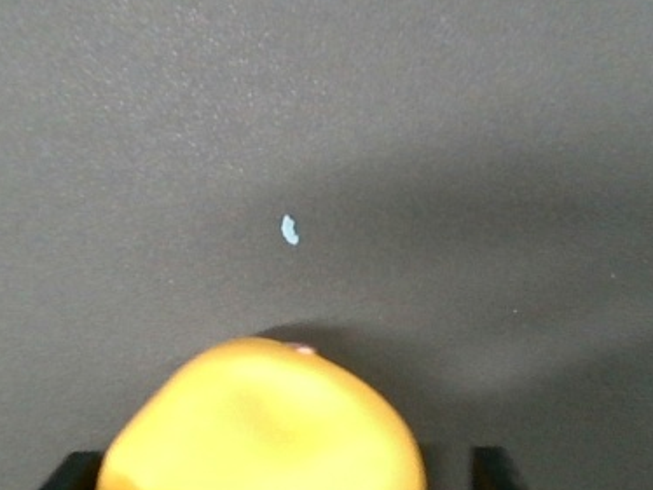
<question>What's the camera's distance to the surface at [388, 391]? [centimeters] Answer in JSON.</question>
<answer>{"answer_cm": 16.4}</answer>
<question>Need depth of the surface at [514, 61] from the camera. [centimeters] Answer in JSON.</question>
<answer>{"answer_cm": 15.0}</answer>
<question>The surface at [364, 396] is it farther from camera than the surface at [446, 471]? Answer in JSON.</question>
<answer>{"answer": false}</answer>
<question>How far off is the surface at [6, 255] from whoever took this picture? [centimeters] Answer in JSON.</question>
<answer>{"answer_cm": 16.5}</answer>
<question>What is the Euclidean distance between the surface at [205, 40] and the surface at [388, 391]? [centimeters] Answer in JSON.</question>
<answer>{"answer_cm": 9.3}</answer>
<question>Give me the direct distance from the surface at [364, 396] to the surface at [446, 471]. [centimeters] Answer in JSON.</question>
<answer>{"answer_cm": 4.3}</answer>
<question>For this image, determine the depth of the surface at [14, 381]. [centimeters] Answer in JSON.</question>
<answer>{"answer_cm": 17.0}</answer>
